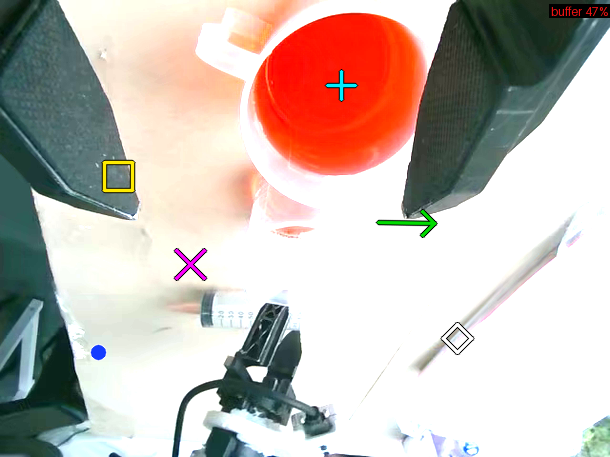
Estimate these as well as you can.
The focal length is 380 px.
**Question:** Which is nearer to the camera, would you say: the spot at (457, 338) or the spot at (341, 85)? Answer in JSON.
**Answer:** {"answer": "spot at (341, 85)"}

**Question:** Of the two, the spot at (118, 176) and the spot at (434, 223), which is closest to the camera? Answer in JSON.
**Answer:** {"answer": "spot at (118, 176)"}

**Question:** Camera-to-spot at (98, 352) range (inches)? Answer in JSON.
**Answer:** {"answer_in": 16}

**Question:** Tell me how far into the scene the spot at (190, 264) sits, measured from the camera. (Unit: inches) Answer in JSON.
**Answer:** {"answer_in": 13}

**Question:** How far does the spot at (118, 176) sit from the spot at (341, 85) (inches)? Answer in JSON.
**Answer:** {"answer_in": 6}

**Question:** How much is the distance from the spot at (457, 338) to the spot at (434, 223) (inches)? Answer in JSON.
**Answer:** {"answer_in": 7}

